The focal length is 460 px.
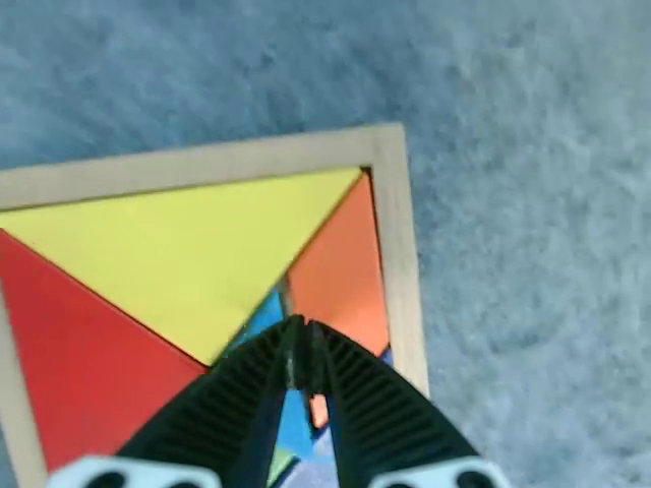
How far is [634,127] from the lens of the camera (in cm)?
13.5

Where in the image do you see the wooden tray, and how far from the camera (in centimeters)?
(396, 214), 12.5 centimeters

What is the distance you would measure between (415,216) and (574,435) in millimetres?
90

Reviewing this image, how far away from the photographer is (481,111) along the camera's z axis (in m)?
0.131

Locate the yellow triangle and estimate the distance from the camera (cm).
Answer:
(193, 239), 12.1 cm

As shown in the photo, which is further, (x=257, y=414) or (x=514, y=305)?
(x=514, y=305)

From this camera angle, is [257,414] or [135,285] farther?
[135,285]

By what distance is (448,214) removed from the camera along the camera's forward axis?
0.442 ft

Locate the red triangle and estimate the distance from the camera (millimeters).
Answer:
(81, 345), 123 millimeters

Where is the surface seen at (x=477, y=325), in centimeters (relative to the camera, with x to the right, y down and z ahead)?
(4.3, 2.5, 14.1)

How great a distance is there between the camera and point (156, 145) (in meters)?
0.126

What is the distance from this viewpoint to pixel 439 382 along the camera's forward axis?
14.3 cm

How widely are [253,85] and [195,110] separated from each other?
0.056 ft

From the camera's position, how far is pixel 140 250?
0.396ft

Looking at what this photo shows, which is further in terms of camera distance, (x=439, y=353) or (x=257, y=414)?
(x=439, y=353)

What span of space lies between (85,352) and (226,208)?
0.054 m

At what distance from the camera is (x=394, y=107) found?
0.129m

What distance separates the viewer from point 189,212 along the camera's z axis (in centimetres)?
12.0

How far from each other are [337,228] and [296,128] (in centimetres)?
3.1

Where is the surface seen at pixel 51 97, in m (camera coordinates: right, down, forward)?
(-0.076, -0.039, 0.122)
